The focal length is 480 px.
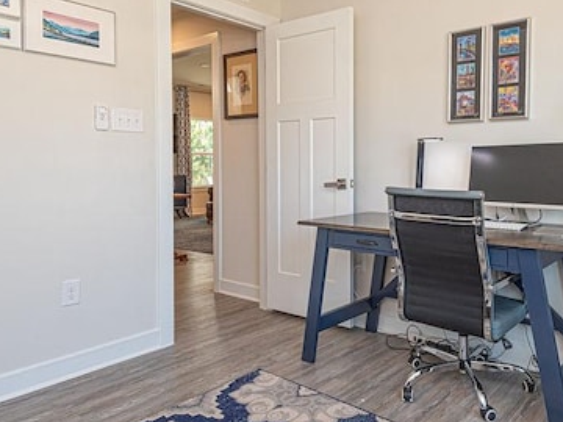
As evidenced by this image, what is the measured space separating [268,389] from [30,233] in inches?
54.0

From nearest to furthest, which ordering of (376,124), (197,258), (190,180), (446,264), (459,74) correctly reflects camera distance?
1. (446,264)
2. (459,74)
3. (376,124)
4. (197,258)
5. (190,180)

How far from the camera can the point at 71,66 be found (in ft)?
8.68

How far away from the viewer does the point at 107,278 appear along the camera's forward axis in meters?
2.87

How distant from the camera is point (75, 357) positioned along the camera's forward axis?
2755 millimetres

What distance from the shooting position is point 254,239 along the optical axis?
402cm

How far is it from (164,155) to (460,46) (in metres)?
1.86

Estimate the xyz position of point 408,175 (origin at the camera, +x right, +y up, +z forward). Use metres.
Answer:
(0.81, 0.22, 2.92)

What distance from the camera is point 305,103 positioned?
10.8ft

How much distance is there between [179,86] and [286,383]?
8256 millimetres

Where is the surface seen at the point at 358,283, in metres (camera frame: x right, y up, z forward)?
(0.55, -0.50, 3.29)

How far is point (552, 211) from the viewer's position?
7.44 ft

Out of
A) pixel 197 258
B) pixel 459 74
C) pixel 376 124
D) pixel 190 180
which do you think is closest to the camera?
pixel 459 74

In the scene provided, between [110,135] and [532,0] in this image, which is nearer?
[532,0]

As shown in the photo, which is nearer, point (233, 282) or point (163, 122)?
point (163, 122)

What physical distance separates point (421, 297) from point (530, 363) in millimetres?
868

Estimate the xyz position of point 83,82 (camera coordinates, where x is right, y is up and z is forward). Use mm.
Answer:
(-1000, 678, 2695)

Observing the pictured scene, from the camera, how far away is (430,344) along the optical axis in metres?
2.72

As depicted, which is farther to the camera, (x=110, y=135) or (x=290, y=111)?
(x=290, y=111)

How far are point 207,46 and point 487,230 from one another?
3.35 m

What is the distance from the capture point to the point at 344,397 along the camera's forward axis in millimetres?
2253

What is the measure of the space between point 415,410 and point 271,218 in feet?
6.06

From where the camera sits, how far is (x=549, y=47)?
222 cm
